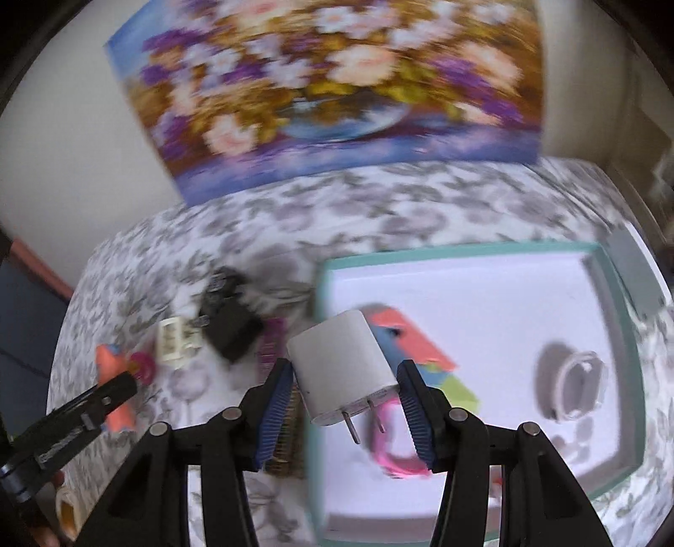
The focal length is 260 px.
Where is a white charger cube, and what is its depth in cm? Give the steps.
Position in the image: (342, 371)
Edge pixels: (298, 386), (380, 349)
Size in the image = sqrt((380 - 298)^2 + (386 - 349)^2) = 90 px
Real size: about 3.9 cm
Depth = focal length * real size / size in the image = 260 * 3.9 / 90 = 11.3 cm
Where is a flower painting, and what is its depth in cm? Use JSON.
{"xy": [244, 94], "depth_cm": 24.3}
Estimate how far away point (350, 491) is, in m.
0.156
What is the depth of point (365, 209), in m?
0.285
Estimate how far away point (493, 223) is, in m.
0.238
